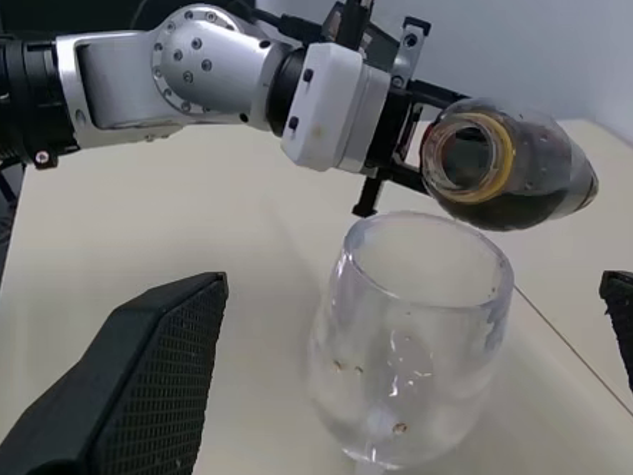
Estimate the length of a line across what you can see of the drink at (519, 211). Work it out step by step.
Real span ≈ 4.3 cm
Edge pixels: (451, 213), (557, 210)
Span in pixels = √((557 - 451)² + (213 - 210)²) = 106 px
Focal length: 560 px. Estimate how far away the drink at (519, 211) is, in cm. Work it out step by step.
Distance = focal length · real span / span in pixels = 560 · 4.3 / 106 = 22.7 cm
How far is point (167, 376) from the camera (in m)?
0.07
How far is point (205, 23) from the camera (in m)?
0.28
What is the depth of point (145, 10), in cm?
34.0
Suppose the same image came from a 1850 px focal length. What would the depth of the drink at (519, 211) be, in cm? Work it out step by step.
Distance = focal length · real span / span in pixels = 1850 · 4.3 / 106 = 75.0 cm
